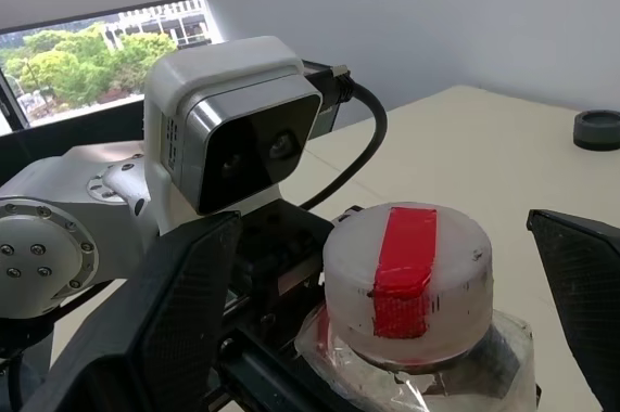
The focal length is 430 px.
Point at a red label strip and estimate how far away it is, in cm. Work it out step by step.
Location: (394, 313)
Endpoints: (377, 270), (430, 276)
Span in pixels = √((430 - 377)² + (276 - 270)²) = 53 px
True span ≈ 1.1 cm
Depth = focal length × true span / span in pixels = 430 × 1.1 / 53 = 8.9 cm
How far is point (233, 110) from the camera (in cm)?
11.3
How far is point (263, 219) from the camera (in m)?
0.160
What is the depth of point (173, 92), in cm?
11.3
